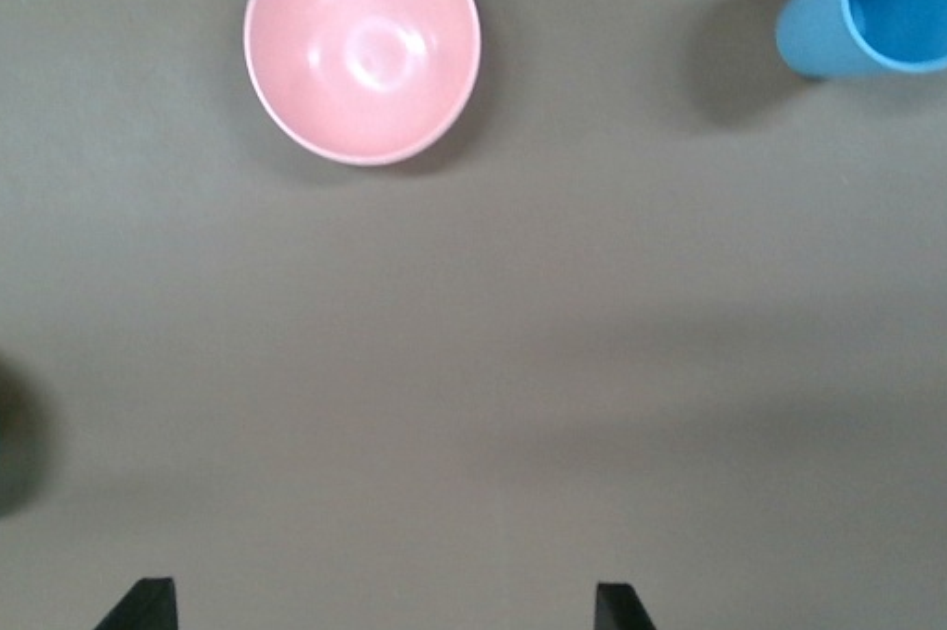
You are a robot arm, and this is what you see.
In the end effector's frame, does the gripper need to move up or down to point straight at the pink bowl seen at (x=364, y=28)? Up.
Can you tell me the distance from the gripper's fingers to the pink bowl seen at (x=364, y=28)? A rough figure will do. 39cm.
